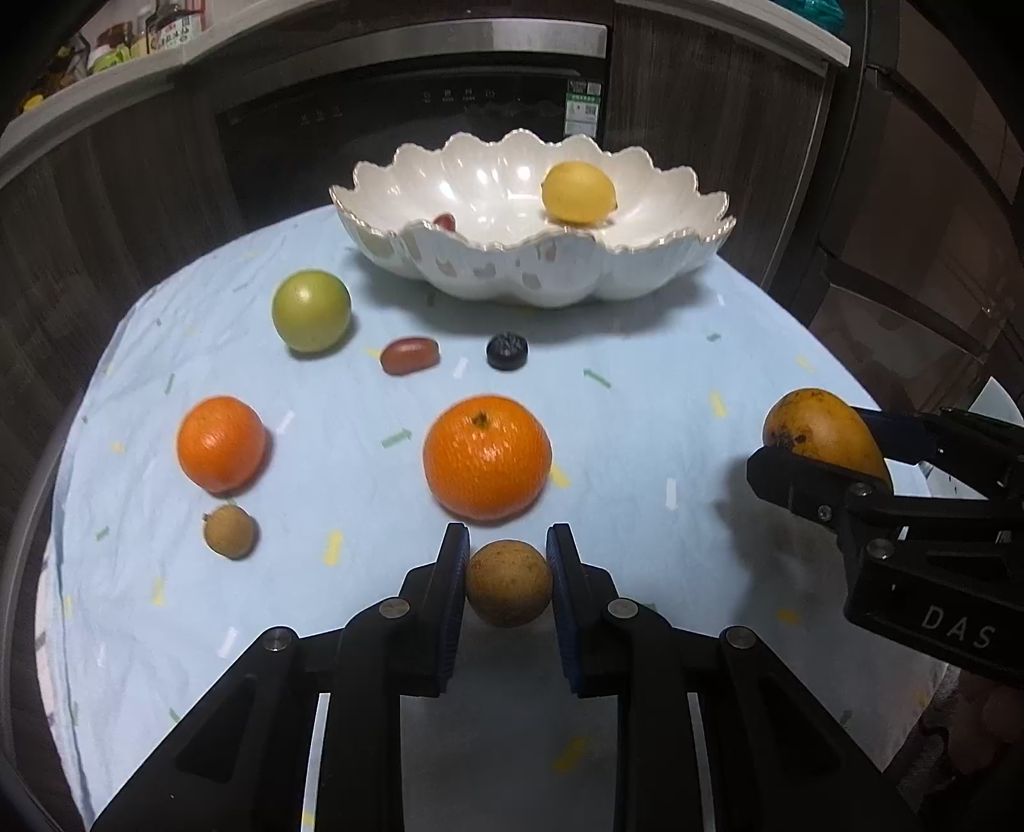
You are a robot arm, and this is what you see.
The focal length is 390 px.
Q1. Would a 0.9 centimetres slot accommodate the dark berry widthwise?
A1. no

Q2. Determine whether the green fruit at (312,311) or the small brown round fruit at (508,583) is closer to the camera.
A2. the small brown round fruit

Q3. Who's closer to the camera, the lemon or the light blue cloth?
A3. the light blue cloth

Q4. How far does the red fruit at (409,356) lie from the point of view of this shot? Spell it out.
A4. nineteen centimetres

